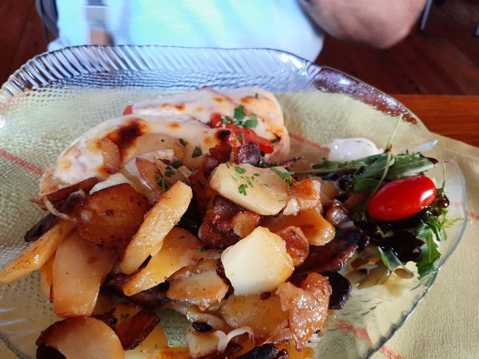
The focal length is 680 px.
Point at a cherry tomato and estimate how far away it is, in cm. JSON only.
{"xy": [402, 198], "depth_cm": 37.3}
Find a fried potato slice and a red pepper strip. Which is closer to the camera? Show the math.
Fried potato slice: at (156, 226), depth ~ 31.5 cm
Red pepper strip: at (245, 133), depth ~ 41.4 cm
Compare the depths: 31.5 < 41.4
Closer to the camera: fried potato slice
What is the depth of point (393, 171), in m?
0.400
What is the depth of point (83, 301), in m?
0.315
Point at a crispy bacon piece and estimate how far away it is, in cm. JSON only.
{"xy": [305, 306], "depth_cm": 31.2}
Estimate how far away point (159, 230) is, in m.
0.316
